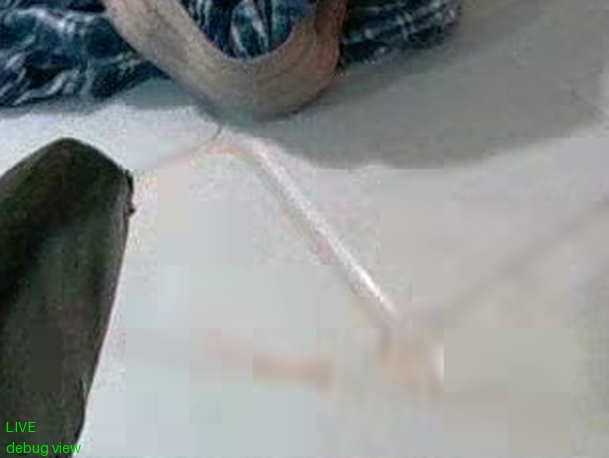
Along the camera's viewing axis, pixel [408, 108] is 281 millimeters out.
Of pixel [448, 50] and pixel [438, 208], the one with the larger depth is pixel [448, 50].
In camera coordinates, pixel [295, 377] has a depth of 197 millimeters.
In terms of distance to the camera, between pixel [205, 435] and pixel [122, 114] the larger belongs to pixel [122, 114].
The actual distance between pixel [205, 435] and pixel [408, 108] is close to 141 millimeters.
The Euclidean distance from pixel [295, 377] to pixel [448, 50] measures 164 millimeters.
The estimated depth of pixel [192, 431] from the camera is 188 millimeters.
